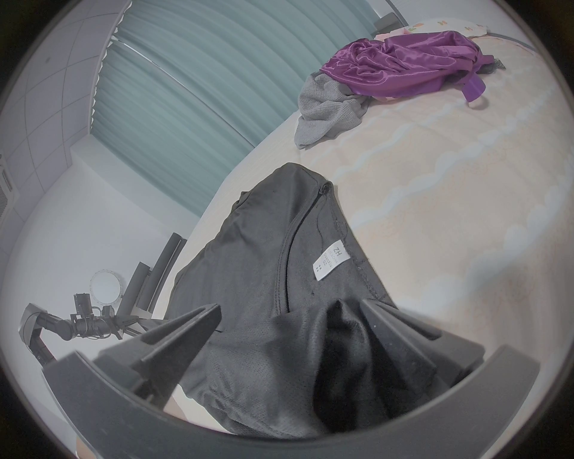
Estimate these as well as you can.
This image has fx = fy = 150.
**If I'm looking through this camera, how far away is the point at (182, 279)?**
422 millimetres

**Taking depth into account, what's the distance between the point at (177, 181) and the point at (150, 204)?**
548 millimetres

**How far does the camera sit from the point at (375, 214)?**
115 millimetres

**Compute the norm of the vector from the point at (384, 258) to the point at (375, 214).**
40 millimetres

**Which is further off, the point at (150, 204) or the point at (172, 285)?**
the point at (150, 204)

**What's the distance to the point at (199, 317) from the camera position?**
69 millimetres

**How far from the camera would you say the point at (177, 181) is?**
1927 millimetres

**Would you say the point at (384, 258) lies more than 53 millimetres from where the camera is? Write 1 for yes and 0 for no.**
1

